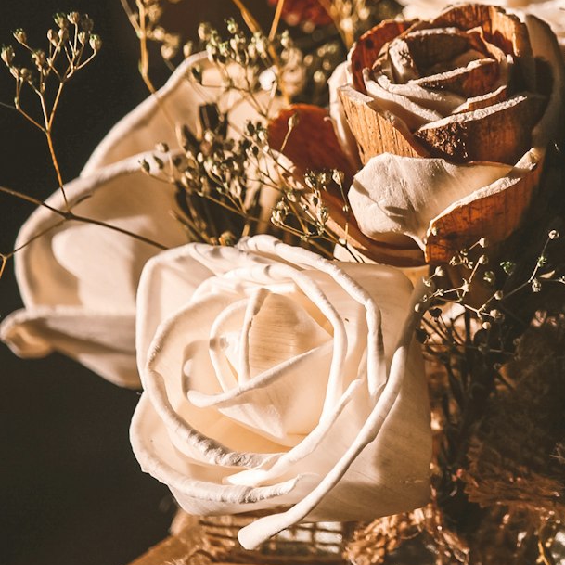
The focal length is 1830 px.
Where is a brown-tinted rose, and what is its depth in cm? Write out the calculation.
Pixel: (447, 126)
Edge pixels: (394, 243), (499, 9)
Size in pixels = √((499 − 394)² + (243 − 9)²) = 256 px
True size ≈ 5.8 cm
Distance = focal length × true size / size in pixels = 1830 × 5.8 / 256 = 41.5 cm
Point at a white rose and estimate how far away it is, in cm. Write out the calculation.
Pixel: (280, 386)
Edge pixels: (141, 294), (428, 481)
Size in pixels = √((428 − 141)² + (481 − 294)²) = 343 px
True size ≈ 7.7 cm
Distance = focal length × true size / size in pixels = 1830 × 7.7 / 343 = 41.1 cm
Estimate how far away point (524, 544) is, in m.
0.478
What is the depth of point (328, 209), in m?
0.433
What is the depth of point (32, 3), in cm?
63.5
